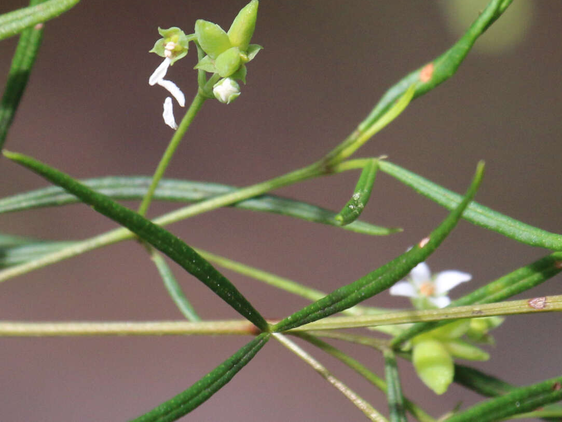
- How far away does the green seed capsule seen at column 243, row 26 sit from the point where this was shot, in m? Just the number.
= 0.067
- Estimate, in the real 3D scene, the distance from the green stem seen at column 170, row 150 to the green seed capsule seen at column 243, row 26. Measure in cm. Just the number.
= 1.3
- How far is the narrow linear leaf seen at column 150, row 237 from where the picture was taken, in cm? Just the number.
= 6.1
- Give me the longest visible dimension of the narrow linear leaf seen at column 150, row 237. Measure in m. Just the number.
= 0.023
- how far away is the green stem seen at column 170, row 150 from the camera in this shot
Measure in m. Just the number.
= 0.073
